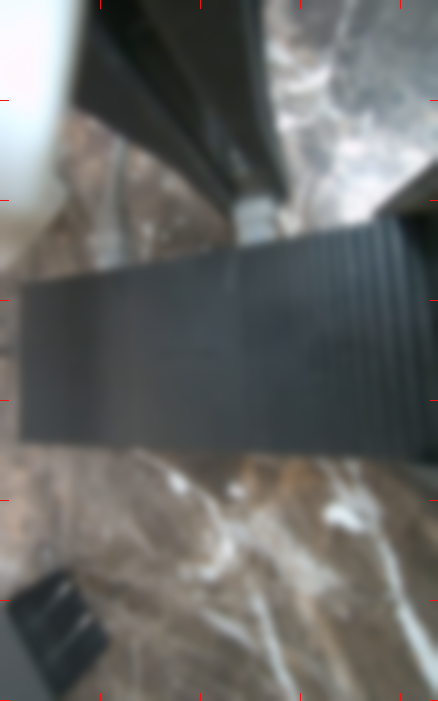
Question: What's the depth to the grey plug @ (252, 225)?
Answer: The grey plug @ (252, 225) appears at a camera distance of 0.104 m.

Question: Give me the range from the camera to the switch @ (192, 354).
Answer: Looking through the camera, the switch @ (192, 354) is about 0.100 m away.

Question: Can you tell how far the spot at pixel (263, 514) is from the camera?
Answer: The spot at pixel (263, 514) lies at roughly 0.112 m from the camera.

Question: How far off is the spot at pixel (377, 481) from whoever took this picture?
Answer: The spot at pixel (377, 481) is at a depth of 0.102 m.

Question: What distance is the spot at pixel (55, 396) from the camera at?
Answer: The depth of the spot at pixel (55, 396) is 0.117 m.

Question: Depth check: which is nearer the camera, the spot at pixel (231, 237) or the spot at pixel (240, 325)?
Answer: Out of the spot at pixel (231, 237) and the spot at pixel (240, 325), closest to the camera is the spot at pixel (240, 325).

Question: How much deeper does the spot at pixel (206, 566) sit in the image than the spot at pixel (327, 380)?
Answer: Relative to the spot at pixel (327, 380), the spot at pixel (206, 566) is further back by 0.031 m.

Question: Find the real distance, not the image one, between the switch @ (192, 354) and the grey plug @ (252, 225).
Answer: distance from the switch @ (192, 354) to the grey plug @ (252, 225) is roughly 0.049 m

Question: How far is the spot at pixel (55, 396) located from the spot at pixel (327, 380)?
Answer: The direct distance between the spot at pixel (55, 396) and the spot at pixel (327, 380) works out to 0.094 m.

